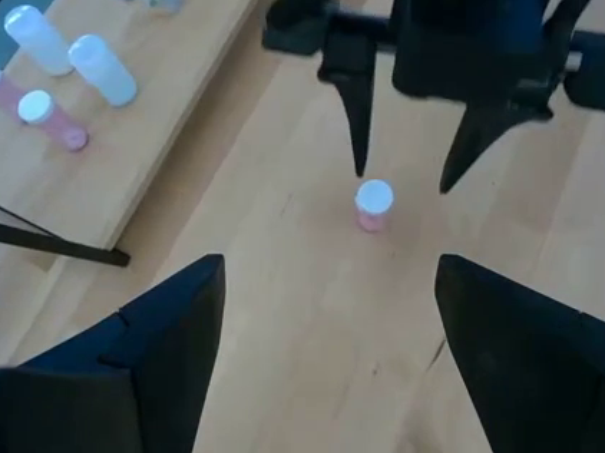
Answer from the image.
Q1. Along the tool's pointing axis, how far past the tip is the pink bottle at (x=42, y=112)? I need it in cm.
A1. 26.1 cm

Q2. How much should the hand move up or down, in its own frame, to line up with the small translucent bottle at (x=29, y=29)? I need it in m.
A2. up by 0.059 m

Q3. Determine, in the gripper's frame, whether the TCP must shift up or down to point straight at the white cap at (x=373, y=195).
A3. down

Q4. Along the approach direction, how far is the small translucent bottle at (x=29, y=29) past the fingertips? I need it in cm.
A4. 32.1 cm

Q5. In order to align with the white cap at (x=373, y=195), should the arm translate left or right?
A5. right

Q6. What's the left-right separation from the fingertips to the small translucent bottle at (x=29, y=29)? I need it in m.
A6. left by 0.231 m

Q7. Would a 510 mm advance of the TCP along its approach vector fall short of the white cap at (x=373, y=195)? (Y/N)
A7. N

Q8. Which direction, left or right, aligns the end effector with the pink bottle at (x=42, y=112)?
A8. left

